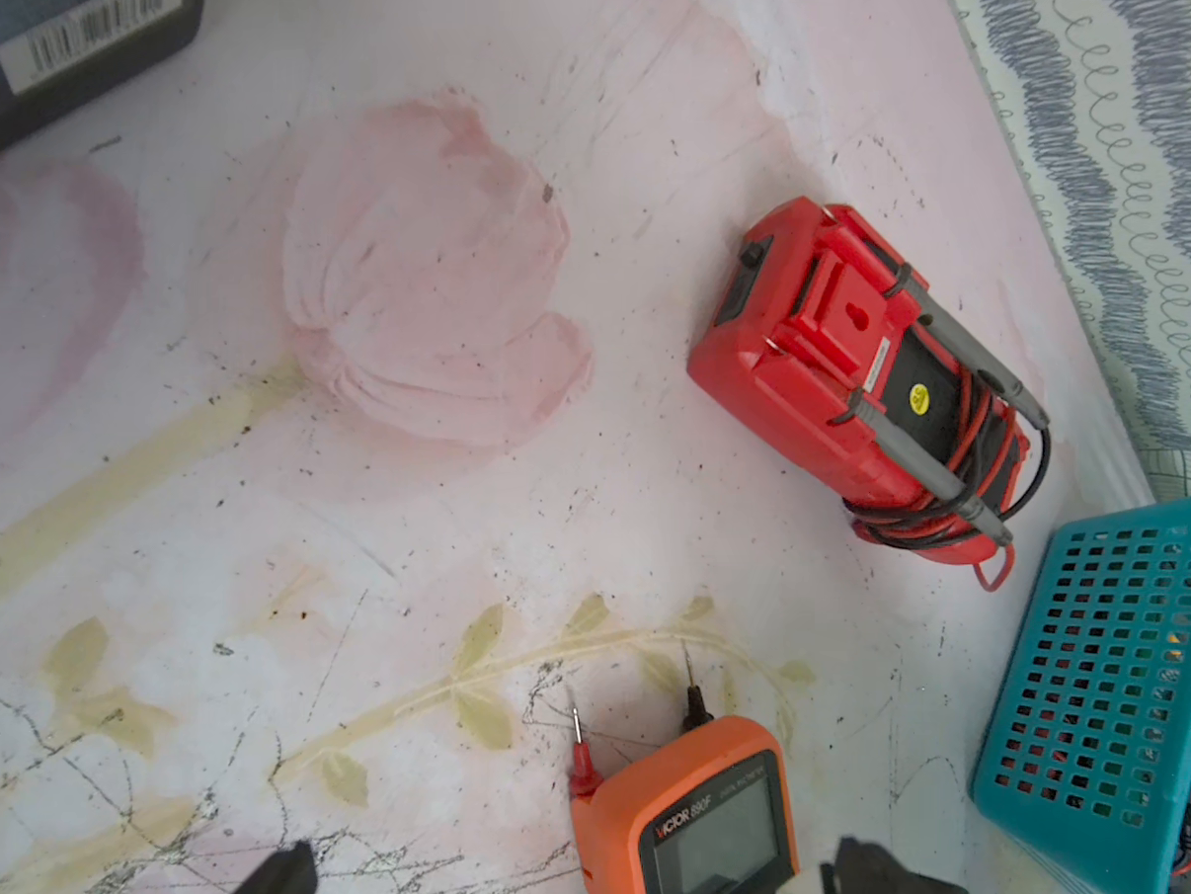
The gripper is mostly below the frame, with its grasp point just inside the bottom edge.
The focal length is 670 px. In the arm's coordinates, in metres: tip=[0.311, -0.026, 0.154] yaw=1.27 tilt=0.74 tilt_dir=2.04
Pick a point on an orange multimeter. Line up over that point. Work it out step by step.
Orange multimeter: at (707, 855)
Where the gripper would land: (339, 685)
Gap right in the picture ≈ 0.117 m
Gap up in the picture ≈ -0.063 m
Picture right, in the arm's axes = (cos(yaw), sin(yaw)) = (cos(1.27), sin(1.27)) = (0.296, 0.955)
Picture up, in the arm's axes = (-sin(yaw), cos(yaw)) = (-0.955, 0.296)
Move = gap right × picture right + gap up × picture up = 0.117 × (0.296, 0.955) + (-0.063) × (-0.955, 0.296) = (0.095, 0.093) m
New position = tip + move = (0.311, -0.026) + (0.095, 0.093) = (0.406, 0.067) m
Length of the move = √(0.095² + 0.093²) = 0.133 m
Lined up already (within 0.02 m)? 0.133 ≥ 0.02, so no
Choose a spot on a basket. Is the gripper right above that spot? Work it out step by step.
Basket: at (1120, 693)
Where the gripper would land: (339, 685)
Gap right in the picture ≈ 0.404 m
Gap up in the picture ≈ -0.042 m
Picture right, in the arm's axes = (cos(yaw), sin(yaw)) = (cos(1.27), sin(1.27)) = (0.296, 0.955)
Picture up, in the arm's axes = (-sin(yaw), cos(yaw)) = (-0.955, 0.296)
Move = gap right × picture right + gap up × picture up = 0.404 × (0.296, 0.955) + (-0.042) × (-0.955, 0.296) = (0.160, 0.373) m
New position = tip + move = (0.311, -0.026) + (0.160, 0.373) = (0.471, 0.347) m
Length of the move = √(0.160² + 0.373²) = 0.406 m
Lined up (within 0.02 m)? 0.406 ≥ 0.02, so no
